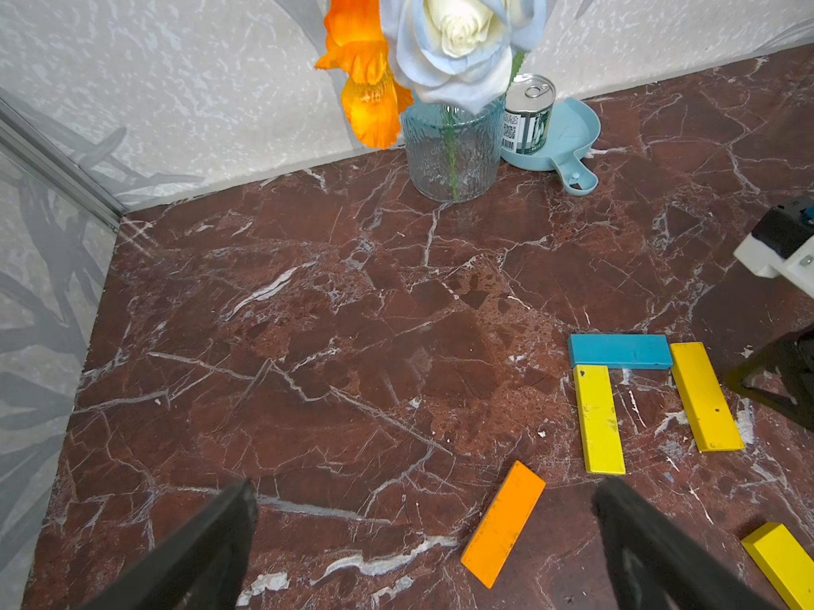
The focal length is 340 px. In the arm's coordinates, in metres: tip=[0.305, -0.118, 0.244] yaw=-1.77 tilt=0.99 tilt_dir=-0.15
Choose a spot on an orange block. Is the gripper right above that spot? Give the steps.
Orange block: pixel (490, 545)
Spot straight below the gripper: (445, 507)
Error right in the picture ~ 0.036 m
Error up in the picture ~ -0.025 m
Picture right, in the arm's axes = (cos(yaw), sin(yaw)) = (cos(-1.77), sin(-1.77)) = (-0.198, -0.980)
Picture up, in the arm's axes = (-sin(yaw), cos(yaw)) = (0.980, -0.198)
Move = error right * picture right + error up * picture up = 0.036 * (-0.198, -0.980) + (-0.025) * (0.980, -0.198) = (-0.032, -0.030) m
New position = tip + move = (0.305, -0.118) + (-0.032, -0.030) = (0.273, -0.148) m
Distance to move = sqrt((-0.032)**2 + (-0.030)**2) = 0.044 m
Lined up (within 0.02 m)? 0.044 >= 0.02, so no
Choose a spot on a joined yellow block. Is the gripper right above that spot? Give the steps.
Joined yellow block: pixel (592, 382)
Spot straight below the gripper: (445, 507)
Error right in the picture ~ 0.142 m
Error up in the picture ~ 0.095 m
Picture right, in the arm's axes = (cos(yaw), sin(yaw)) = (cos(-1.77), sin(-1.77)) = (-0.198, -0.980)
Picture up, in the arm's axes = (-sin(yaw), cos(yaw)) = (0.980, -0.198)
Move = error right * picture right + error up * picture up = 0.142 * (-0.198, -0.980) + 0.095 * (0.980, -0.198) = (0.065, -0.158) m
New position = tip + move = (0.305, -0.118) + (0.065, -0.158) = (0.370, -0.276) m
Distance to move = sqrt(0.065**2 + (-0.158)**2) = 0.171 m
Lined up (within 0.02 m)? 0.171 >= 0.02, so no
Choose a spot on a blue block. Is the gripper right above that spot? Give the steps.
Blue block: pixel (609, 350)
Spot straight below the gripper: (445, 507)
Error right in the picture ~ 0.165 m
Error up in the picture ~ 0.124 m
Picture right, in the arm's axes = (cos(yaw), sin(yaw)) = (cos(-1.77), sin(-1.77)) = (-0.198, -0.980)
Picture up, in the arm's axes = (-sin(yaw), cos(yaw)) = (0.980, -0.198)
Move = error right * picture right + error up * picture up = 0.165 * (-0.198, -0.980) + 0.124 * (0.980, -0.198) = (0.089, -0.186) m
New position = tip + move = (0.305, -0.118) + (0.089, -0.186) = (0.394, -0.304) m
Distance to move = sqrt(0.089**2 + (-0.186)**2) = 0.206 m
Lined up (within 0.02 m)? 0.206 >= 0.02, so no
